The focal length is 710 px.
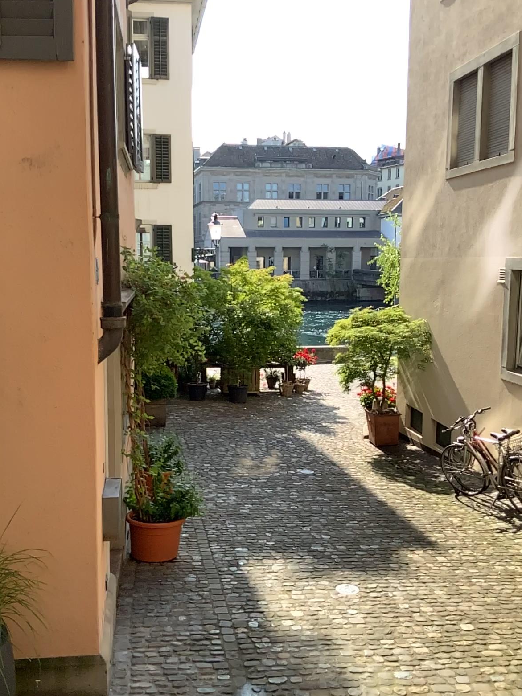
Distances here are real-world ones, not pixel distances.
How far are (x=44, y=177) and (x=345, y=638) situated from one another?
3514mm

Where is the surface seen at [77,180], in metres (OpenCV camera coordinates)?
(-0.97, -0.89, 3.72)

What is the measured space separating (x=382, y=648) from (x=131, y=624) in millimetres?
1702

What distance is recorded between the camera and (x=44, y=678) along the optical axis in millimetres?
4018

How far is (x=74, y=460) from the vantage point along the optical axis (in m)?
3.92

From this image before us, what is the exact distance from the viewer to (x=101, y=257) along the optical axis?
12.9 feet

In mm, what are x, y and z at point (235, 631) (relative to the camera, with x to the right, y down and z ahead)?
(-178, 1942, 4870)

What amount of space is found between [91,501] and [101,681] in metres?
1.05

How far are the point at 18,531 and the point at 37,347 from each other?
3.41ft

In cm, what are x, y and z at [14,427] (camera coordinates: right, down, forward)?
(-135, 44, 385)

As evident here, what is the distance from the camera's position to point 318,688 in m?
4.26

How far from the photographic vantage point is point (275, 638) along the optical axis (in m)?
4.80

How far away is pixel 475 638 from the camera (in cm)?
487

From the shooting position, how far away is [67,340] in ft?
12.6

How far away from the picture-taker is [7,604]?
3.94 metres

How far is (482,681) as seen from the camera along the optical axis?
4.37 m

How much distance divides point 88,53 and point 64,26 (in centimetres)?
18
